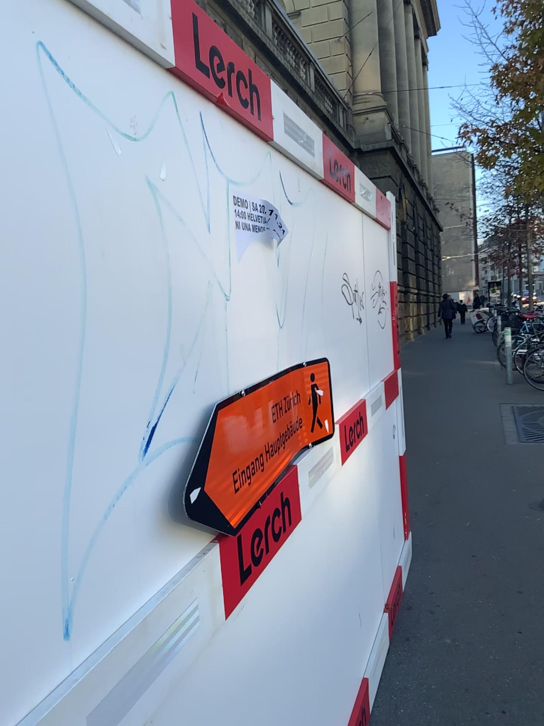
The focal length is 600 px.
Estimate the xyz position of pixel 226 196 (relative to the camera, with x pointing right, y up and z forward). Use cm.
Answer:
(-9, 33, 124)

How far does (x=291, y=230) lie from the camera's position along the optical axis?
1.64 m

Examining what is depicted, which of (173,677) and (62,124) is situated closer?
(62,124)

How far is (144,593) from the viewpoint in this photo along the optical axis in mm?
889

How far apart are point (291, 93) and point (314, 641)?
1.56 meters

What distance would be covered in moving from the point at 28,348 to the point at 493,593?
305cm

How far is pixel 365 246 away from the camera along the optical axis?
262 centimetres

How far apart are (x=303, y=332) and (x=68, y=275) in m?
1.03

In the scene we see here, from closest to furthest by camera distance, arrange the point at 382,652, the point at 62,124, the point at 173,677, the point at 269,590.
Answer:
the point at 62,124 < the point at 173,677 < the point at 269,590 < the point at 382,652

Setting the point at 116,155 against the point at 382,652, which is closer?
the point at 116,155

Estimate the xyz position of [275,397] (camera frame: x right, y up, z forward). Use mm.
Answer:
(10, -100, 1443)

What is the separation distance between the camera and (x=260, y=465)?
1.32 m

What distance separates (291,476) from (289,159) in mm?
844

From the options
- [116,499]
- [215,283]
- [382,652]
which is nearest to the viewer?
[116,499]

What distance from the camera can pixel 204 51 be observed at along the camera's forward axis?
1120 mm

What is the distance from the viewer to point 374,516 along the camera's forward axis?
2592 millimetres

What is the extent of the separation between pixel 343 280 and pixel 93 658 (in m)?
1.64

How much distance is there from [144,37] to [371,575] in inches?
85.3

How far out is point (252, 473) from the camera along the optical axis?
1263mm

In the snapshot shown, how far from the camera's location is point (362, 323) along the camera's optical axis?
2541 mm

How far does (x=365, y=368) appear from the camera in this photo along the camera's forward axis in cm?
256

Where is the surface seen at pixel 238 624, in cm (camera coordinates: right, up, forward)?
(-7, -54, 121)
